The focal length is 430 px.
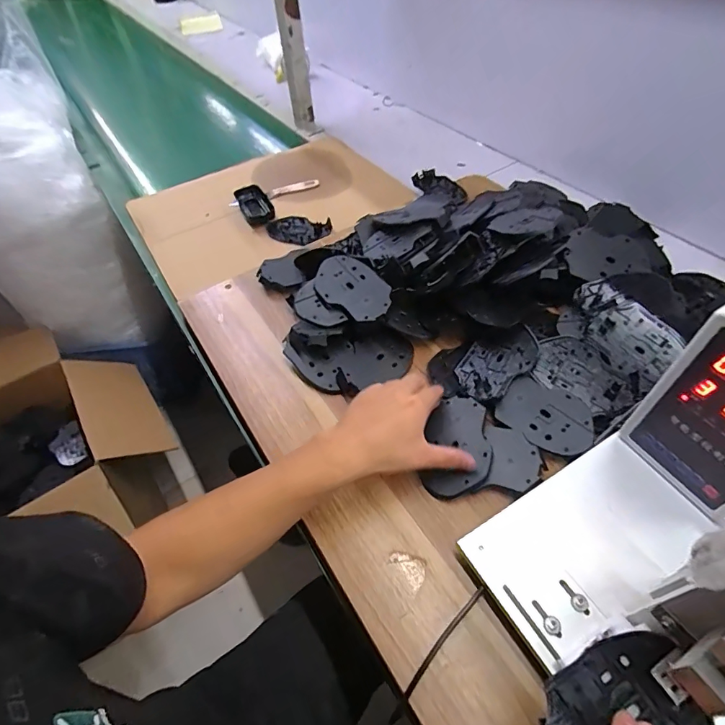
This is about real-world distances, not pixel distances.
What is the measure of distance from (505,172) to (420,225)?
433mm

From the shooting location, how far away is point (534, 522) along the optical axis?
398 mm

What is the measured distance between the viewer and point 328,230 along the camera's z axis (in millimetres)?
788

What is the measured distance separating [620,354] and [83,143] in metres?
1.344

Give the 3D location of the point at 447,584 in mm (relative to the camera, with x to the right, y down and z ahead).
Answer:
(76, 198, 388)

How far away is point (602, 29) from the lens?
117.4cm

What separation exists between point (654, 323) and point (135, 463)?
98.7 cm

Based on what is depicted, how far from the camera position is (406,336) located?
22.04 inches

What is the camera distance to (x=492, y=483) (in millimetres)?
437

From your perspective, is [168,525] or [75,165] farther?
[75,165]

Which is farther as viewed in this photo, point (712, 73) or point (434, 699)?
point (712, 73)

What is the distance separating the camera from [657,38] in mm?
1118

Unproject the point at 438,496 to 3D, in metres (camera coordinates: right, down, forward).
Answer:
(0.077, 0.136, 0.440)

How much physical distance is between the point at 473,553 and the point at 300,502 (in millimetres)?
160

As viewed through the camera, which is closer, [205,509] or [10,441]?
[205,509]

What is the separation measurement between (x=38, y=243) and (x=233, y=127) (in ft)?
2.096

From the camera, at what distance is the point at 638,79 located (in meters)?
1.234

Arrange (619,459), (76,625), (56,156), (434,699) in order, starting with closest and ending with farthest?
1. (76,625)
2. (434,699)
3. (619,459)
4. (56,156)

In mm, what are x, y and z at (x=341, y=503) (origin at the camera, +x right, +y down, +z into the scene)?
(-22, 143, 440)

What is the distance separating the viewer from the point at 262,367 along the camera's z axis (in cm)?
56.9

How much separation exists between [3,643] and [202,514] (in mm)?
175

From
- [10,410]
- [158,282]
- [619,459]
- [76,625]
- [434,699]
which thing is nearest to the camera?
[76,625]

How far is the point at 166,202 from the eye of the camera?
34.20 inches
